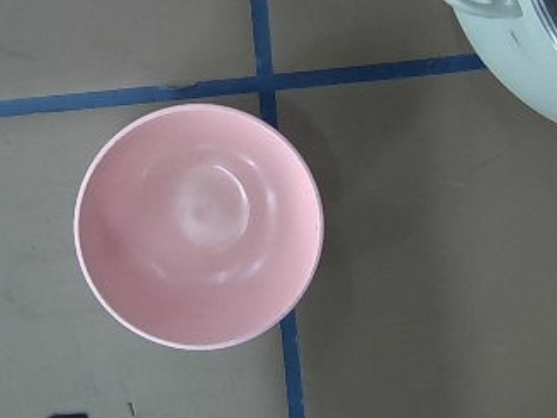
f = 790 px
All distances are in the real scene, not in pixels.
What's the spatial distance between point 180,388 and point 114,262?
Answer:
10.1 centimetres
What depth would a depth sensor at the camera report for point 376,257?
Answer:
48.7 centimetres
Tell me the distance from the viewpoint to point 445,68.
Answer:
46.6 centimetres
